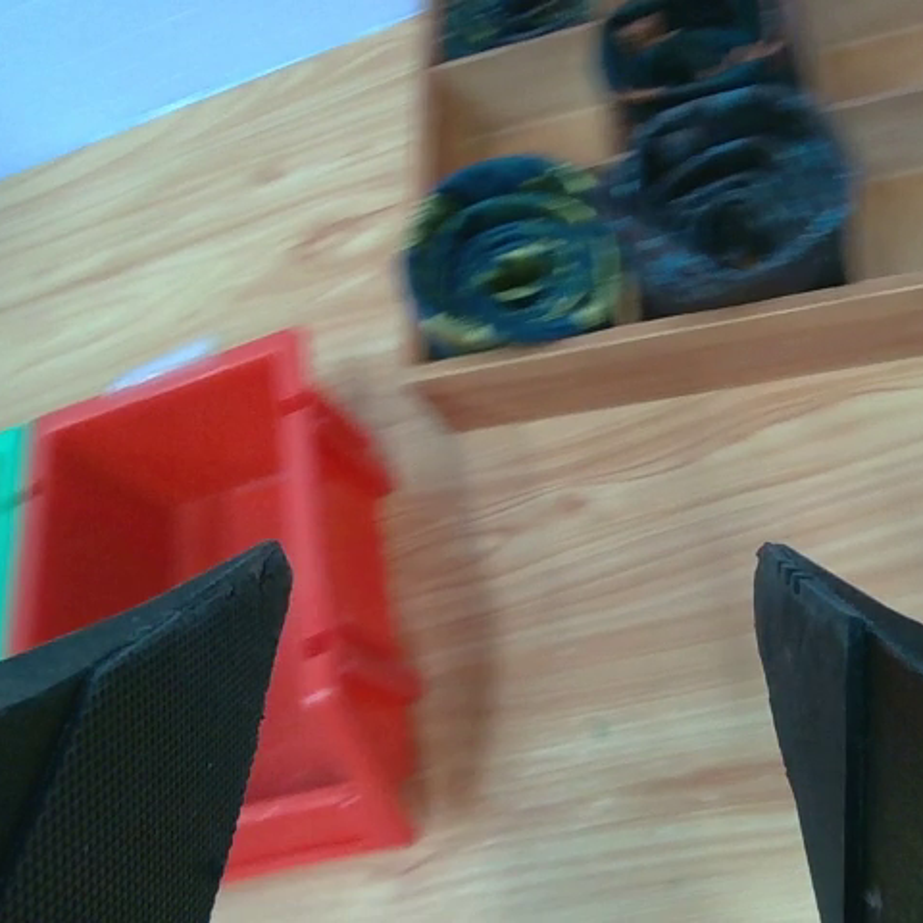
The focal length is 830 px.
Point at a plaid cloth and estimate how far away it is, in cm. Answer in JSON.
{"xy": [729, 183], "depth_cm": 30.1}
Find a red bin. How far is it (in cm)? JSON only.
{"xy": [208, 462], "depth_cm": 35.2}
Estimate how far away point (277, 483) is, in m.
0.365
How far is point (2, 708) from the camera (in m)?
0.075
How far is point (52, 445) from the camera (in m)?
0.315
